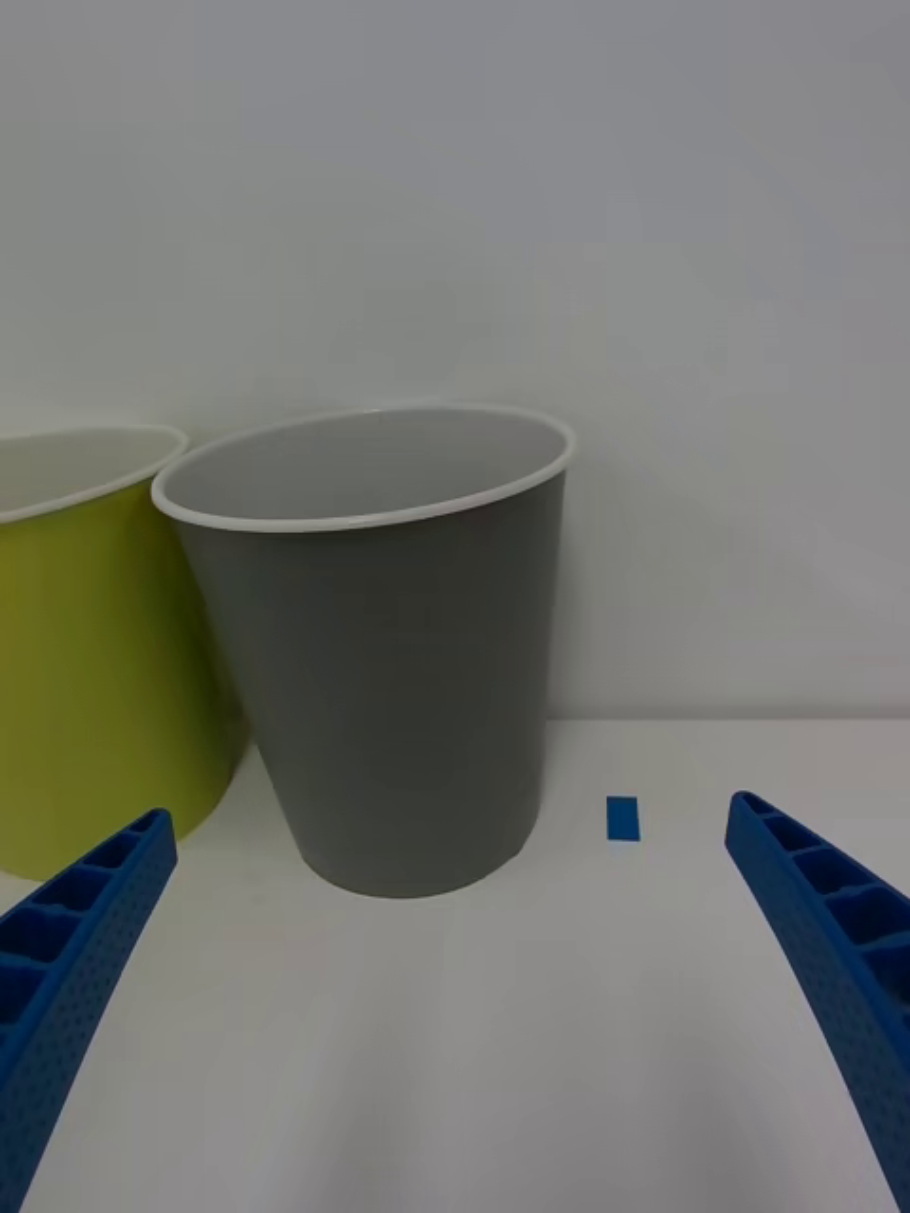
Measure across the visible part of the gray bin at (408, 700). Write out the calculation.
Real size ≈ 28.5 cm
Edges: (363, 412), (363, 893)
Size in the image = 893 - 412 = 481 px
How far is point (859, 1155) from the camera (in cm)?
28.2
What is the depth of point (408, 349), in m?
0.452
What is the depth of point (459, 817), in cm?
38.9
